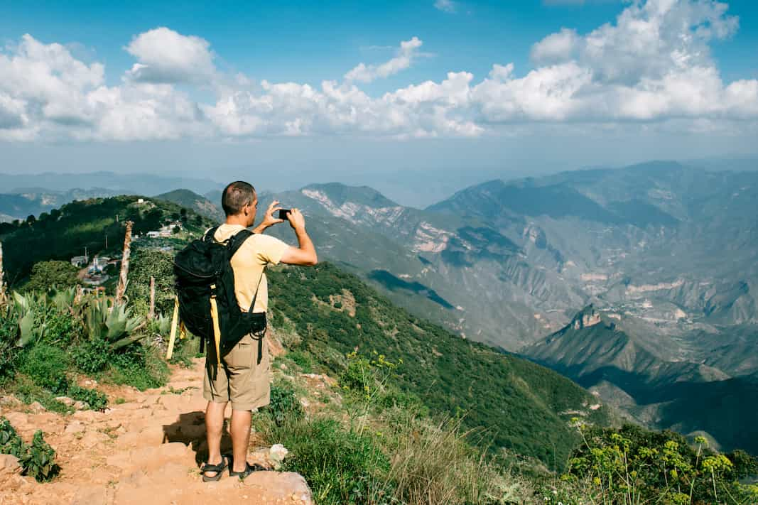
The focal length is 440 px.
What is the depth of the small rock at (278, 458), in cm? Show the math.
Edges: (278, 443), (278, 469)
Physical size ≈ 23.2 cm
Size in the image = 469 - 443 = 26 px
Depth = focal length · physical size / size in the image = 440 · 23.2 / 26 = 392.6 cm
